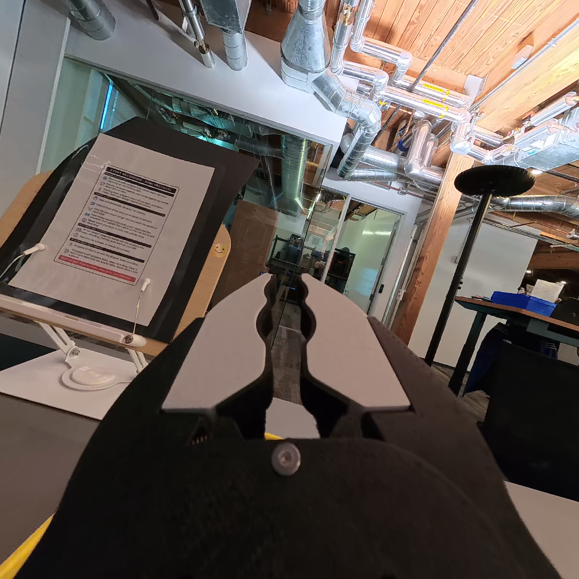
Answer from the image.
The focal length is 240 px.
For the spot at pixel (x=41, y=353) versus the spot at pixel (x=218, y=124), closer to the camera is the spot at pixel (x=41, y=353).
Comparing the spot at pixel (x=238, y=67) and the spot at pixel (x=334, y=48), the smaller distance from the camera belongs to the spot at pixel (x=334, y=48).
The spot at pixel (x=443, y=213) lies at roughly 8.7 feet from the camera.
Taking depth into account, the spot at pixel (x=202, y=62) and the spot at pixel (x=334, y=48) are 4.6 feet apart.
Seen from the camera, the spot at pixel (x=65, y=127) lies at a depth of 8.8 feet.
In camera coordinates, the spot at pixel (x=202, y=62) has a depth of 8.2 feet.
